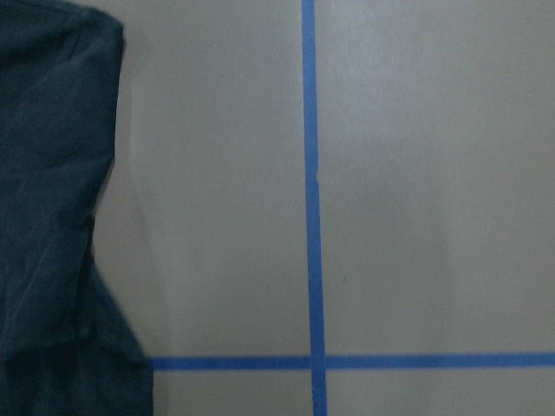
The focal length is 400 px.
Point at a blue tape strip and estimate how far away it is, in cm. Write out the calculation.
Pixel: (160, 363)
Endpoints: (152, 364), (310, 362)
Apparent span = √((310 − 152)² + (364 − 362)²) = 158 px
Physical span ≈ 11.2 cm
Distance from the camera = focal length × physical span / apparent span = 400 × 11.2 / 158 = 28.4 cm
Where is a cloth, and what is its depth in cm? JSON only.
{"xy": [74, 360], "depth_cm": 28.6}
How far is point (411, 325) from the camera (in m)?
0.28
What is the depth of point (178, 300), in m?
0.29
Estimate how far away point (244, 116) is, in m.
0.30
